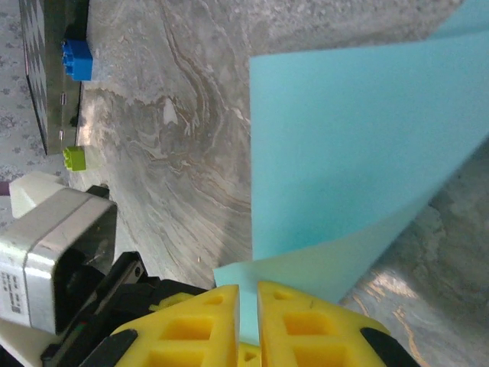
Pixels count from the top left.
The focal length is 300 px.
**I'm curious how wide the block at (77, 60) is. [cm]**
Approx. 3.2 cm

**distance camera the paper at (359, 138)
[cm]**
Approx. 9.4 cm

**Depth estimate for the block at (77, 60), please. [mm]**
Approx. 327 mm

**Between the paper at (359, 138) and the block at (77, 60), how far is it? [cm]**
Approx. 34.4 cm

